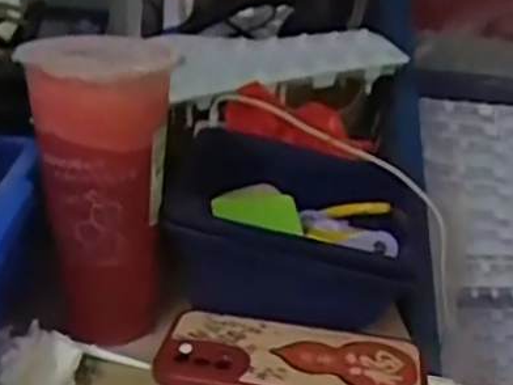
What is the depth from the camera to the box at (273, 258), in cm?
50.6
